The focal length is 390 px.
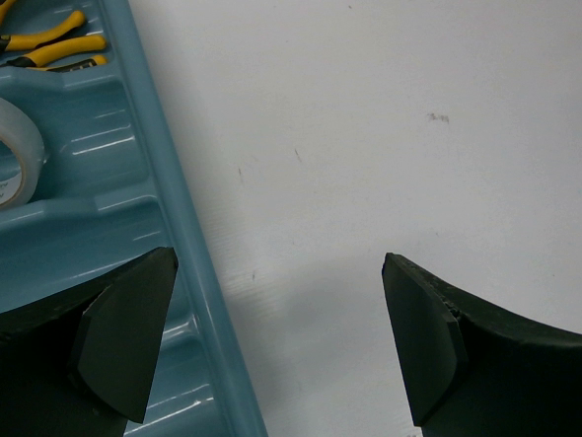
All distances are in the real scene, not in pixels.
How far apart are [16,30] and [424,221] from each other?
457 millimetres

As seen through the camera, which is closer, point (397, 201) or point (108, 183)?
point (108, 183)

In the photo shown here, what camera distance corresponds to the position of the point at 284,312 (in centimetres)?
37.2

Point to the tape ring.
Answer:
(16, 144)

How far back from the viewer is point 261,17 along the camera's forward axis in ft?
1.469

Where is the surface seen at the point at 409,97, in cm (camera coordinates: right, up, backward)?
(13.8, 14.1, -44.9)

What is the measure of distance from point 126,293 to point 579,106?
0.576 metres

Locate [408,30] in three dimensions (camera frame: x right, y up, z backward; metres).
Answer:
(0.145, 0.232, -0.472)

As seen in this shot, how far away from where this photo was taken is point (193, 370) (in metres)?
0.336

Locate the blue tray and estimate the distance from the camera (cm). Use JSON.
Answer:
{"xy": [164, 203], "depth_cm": 30.2}

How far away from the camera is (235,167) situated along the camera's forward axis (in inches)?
15.75

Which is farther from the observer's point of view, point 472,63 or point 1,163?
point 472,63

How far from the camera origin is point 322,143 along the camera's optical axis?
420mm

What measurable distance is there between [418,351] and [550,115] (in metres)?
0.490

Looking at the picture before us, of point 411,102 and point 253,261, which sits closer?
point 253,261

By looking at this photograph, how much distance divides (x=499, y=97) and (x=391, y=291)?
0.432 metres

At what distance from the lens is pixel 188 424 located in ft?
1.069

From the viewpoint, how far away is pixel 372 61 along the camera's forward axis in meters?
0.453

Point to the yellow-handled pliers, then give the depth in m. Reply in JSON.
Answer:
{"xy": [45, 36], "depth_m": 0.381}

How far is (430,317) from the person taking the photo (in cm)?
9.5
